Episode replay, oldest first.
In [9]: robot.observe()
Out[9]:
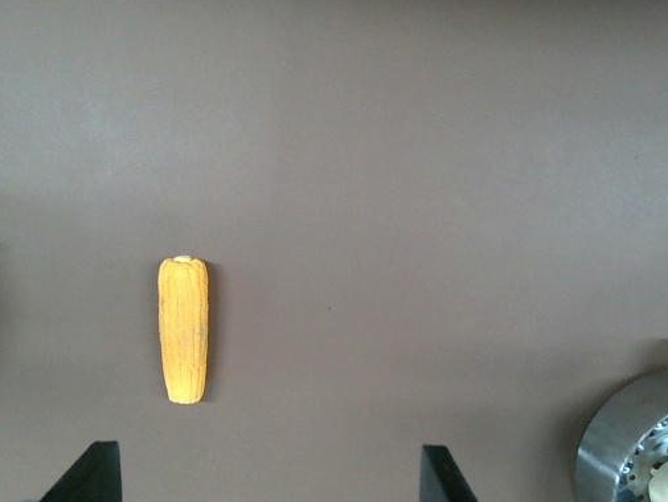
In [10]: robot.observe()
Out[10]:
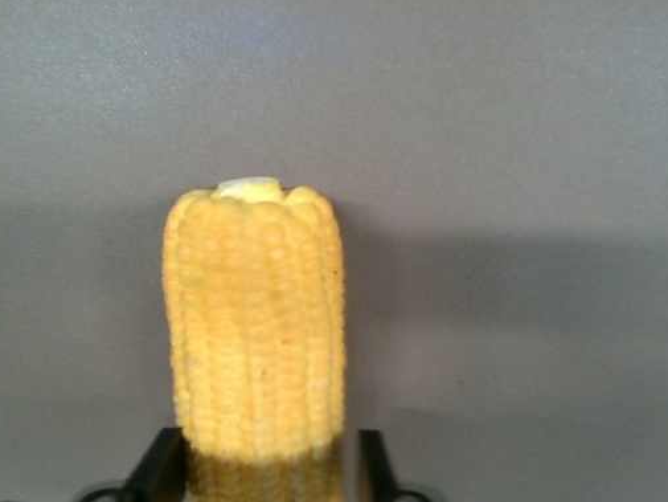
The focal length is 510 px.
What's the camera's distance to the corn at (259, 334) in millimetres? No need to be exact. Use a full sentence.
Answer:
The distance between the lens and the corn at (259, 334) is 130mm.
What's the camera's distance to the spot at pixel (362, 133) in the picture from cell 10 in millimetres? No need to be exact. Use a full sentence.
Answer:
Looking through the camera, the spot at pixel (362, 133) in the picture from cell 10 is about 163mm away.
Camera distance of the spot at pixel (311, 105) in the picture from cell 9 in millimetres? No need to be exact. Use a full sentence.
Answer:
The spot at pixel (311, 105) in the picture from cell 9 lies at roughly 544mm from the camera.
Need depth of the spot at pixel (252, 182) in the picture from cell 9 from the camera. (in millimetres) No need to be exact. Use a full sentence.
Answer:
The z-distance from the camera to the spot at pixel (252, 182) in the picture from cell 9 is 548mm.
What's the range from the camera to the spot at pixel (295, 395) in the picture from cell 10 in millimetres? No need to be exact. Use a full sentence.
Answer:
The distance from the camera to the spot at pixel (295, 395) in the picture from cell 10 is 136mm.
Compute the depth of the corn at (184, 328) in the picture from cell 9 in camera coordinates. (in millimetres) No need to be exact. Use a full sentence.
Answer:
The camera sees the corn at (184, 328) in the picture from cell 9 at a depth of 515mm.
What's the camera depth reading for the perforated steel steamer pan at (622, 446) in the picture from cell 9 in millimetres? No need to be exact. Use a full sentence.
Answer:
The range from the camera to the perforated steel steamer pan at (622, 446) in the picture from cell 9 is 513mm.
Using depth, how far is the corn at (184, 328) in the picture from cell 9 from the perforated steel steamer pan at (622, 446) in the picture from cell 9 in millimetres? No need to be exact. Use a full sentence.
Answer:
The straight-line distance between the corn at (184, 328) in the picture from cell 9 and the perforated steel steamer pan at (622, 446) in the picture from cell 9 is 456mm.
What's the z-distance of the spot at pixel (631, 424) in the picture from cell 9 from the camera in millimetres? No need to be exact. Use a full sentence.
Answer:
The spot at pixel (631, 424) in the picture from cell 9 is at a depth of 518mm.
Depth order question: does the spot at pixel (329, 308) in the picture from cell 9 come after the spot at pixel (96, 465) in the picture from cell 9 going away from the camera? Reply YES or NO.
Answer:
YES.
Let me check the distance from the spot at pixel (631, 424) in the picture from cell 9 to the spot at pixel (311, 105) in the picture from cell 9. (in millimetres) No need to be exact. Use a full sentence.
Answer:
The 3D distance between the spot at pixel (631, 424) in the picture from cell 9 and the spot at pixel (311, 105) in the picture from cell 9 comes to 460mm.
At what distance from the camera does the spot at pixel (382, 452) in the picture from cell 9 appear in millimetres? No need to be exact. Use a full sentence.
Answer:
From the look of it, the spot at pixel (382, 452) in the picture from cell 9 is 568mm from the camera.
